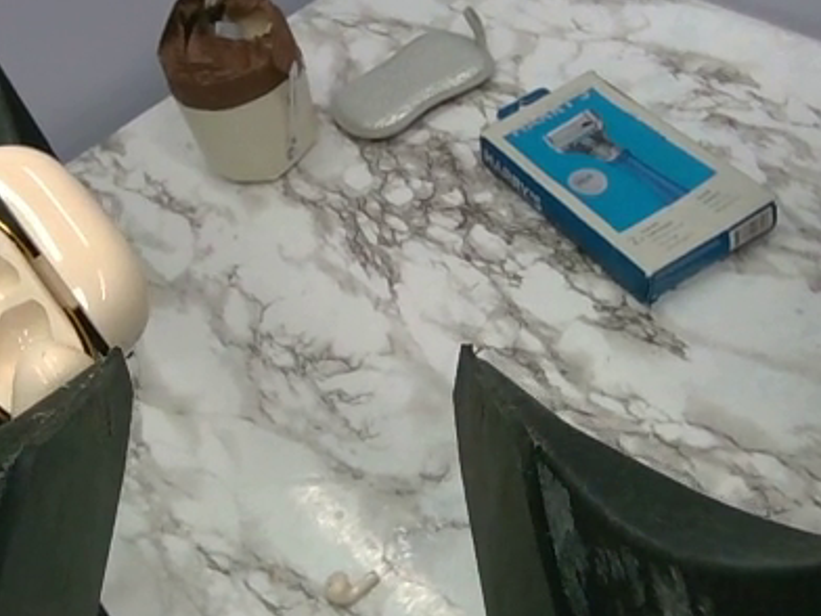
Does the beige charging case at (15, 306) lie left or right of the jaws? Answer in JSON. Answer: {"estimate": "left"}
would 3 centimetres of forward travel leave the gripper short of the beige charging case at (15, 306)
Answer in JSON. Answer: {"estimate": false}
